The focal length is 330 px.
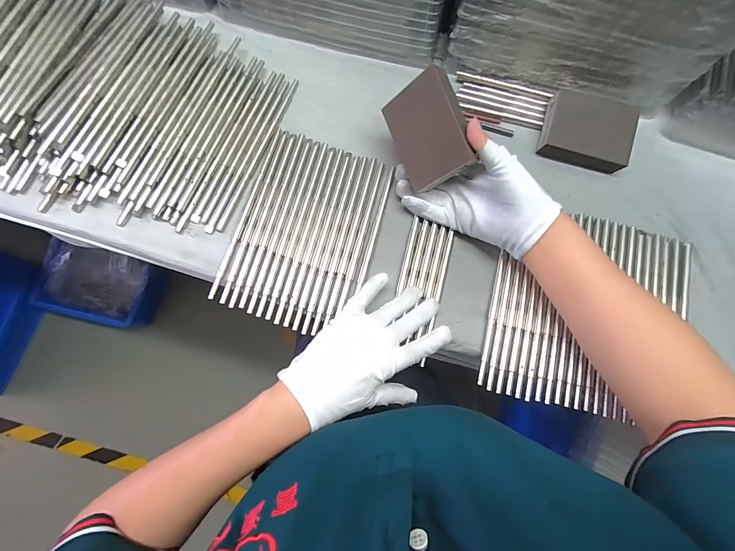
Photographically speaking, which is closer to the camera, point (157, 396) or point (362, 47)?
point (362, 47)

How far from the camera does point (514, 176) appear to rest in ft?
0.975

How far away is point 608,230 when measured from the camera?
375 millimetres

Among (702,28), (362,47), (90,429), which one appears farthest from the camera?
(90,429)

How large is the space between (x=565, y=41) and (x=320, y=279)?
37.4 centimetres

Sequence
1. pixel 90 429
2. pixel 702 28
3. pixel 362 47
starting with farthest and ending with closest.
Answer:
pixel 90 429 → pixel 362 47 → pixel 702 28

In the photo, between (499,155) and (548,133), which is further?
(548,133)

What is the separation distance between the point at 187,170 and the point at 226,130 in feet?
0.212

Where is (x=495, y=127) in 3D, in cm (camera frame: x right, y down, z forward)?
(15.9, -18.4, 40.5)

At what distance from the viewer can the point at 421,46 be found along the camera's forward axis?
1.315ft

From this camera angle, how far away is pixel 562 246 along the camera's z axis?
292 millimetres

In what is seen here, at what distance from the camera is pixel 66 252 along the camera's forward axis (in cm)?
92.0

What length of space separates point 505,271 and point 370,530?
0.900 ft

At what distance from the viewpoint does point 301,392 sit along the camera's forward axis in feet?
0.898

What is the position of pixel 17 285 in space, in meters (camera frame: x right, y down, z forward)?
(-1.010, 0.027, 0.947)

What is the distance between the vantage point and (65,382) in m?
1.002

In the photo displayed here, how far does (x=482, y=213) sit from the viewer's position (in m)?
0.335

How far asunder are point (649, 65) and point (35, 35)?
672 millimetres

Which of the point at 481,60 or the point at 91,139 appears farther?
the point at 481,60

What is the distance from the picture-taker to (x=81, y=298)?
0.928 m

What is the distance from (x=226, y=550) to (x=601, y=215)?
1.524ft

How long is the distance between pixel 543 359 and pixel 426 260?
157 mm

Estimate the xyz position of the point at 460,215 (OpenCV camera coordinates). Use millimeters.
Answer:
(99, -64, 348)
